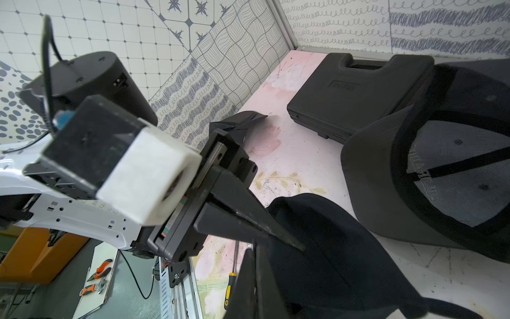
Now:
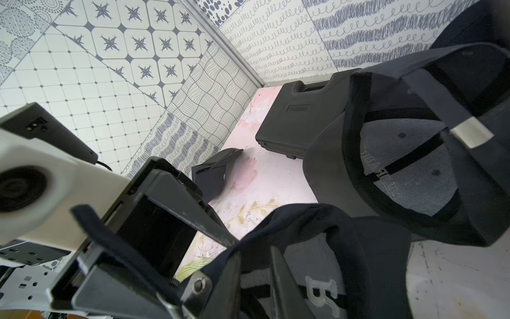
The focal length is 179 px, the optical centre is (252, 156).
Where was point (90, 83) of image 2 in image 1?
[112, 4]
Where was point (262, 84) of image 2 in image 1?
[295, 46]
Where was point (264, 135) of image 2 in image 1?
[298, 107]
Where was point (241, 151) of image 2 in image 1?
[265, 117]
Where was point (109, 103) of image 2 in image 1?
[131, 33]
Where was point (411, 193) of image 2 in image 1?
[451, 200]
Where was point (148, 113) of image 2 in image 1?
[171, 54]
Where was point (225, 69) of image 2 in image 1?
[260, 19]
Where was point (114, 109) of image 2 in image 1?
[135, 41]
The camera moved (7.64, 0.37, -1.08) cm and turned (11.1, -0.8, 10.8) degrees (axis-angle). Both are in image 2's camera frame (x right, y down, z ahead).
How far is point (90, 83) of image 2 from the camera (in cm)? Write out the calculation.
Match in image 1: (112, 4)
Lens distortion: small, but non-square pixels can throw off triangulation
Depth by eye ≈ 55.0 cm
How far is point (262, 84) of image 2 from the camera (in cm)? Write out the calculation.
Match in image 1: (295, 46)
Lens distortion: small, but non-square pixels can throw off triangulation
Depth by eye ≈ 82.4 cm
